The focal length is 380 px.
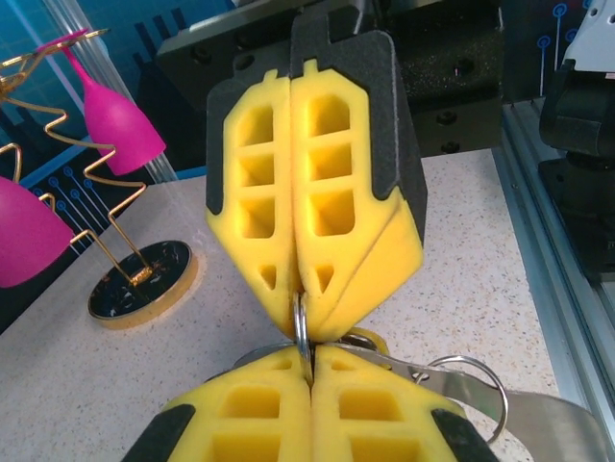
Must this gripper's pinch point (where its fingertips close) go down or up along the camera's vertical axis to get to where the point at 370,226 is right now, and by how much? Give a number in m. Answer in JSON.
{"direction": "up", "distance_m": 0.035}

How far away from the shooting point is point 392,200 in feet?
0.254

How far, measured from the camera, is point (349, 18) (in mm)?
90

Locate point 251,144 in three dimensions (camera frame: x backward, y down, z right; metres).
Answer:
(-0.100, -0.023, -0.015)

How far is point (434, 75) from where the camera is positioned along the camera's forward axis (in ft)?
0.375

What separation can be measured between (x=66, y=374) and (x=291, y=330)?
477 millimetres

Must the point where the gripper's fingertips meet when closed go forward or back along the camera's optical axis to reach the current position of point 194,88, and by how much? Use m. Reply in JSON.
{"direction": "forward", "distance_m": 0.034}

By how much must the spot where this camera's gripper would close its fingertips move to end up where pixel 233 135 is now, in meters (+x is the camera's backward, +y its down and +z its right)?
(-0.003, -0.059, -0.020)

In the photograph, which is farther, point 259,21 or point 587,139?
point 587,139

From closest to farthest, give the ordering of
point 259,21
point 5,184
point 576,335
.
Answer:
point 259,21 → point 576,335 → point 5,184

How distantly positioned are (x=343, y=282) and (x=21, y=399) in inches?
20.53

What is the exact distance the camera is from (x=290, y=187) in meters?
0.088

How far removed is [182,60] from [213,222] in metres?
0.060

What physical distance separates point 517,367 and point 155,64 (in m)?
0.780

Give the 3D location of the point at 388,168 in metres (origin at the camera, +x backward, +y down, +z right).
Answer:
(-0.078, -0.013, 0.017)

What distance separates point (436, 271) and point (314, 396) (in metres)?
0.347

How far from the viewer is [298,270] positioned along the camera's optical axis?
0.087 metres

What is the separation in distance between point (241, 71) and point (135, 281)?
1.563 feet

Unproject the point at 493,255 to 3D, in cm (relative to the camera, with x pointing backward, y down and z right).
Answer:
(-38.2, 2.6, 19.1)

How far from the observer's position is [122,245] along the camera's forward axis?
0.660m

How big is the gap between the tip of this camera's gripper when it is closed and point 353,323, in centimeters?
1.5

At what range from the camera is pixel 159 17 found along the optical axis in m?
0.677

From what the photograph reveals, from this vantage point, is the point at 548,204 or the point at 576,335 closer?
the point at 576,335

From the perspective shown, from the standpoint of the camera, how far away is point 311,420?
6.3 centimetres

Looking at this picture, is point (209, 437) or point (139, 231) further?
point (139, 231)

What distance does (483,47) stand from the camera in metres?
0.105

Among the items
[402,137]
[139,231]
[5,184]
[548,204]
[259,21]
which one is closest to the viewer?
[402,137]
